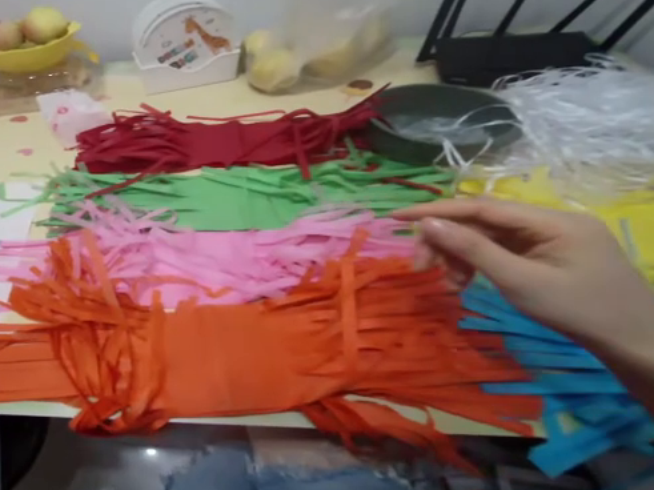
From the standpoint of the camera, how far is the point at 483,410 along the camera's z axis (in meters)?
0.447

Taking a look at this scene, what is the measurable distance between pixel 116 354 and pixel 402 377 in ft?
0.784

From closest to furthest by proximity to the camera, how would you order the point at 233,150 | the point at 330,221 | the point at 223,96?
the point at 330,221 < the point at 233,150 < the point at 223,96

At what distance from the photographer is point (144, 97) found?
2.175 feet

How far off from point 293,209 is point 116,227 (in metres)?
0.212

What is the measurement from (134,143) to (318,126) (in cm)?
25.7

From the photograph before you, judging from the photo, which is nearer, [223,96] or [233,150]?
[233,150]

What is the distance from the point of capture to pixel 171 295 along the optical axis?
1.399 ft

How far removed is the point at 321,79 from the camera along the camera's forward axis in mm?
705

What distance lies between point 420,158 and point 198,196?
279 millimetres

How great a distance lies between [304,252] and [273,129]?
0.283 meters

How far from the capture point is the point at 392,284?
482 millimetres

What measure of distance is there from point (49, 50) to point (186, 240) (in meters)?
0.482

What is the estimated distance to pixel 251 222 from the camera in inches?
19.95

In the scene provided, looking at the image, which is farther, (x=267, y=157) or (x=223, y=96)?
(x=223, y=96)

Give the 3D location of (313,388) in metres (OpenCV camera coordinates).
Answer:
(-0.012, 0.154, 0.389)

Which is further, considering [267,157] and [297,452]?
[267,157]

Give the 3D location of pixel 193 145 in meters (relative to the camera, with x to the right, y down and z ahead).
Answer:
(-0.171, -0.189, 0.587)

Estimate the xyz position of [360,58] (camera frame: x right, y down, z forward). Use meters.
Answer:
(0.055, -0.392, 0.742)

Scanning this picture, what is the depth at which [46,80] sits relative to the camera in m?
0.639

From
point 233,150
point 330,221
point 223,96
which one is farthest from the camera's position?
point 223,96

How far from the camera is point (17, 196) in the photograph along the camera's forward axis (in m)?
0.468

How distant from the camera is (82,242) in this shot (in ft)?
1.308
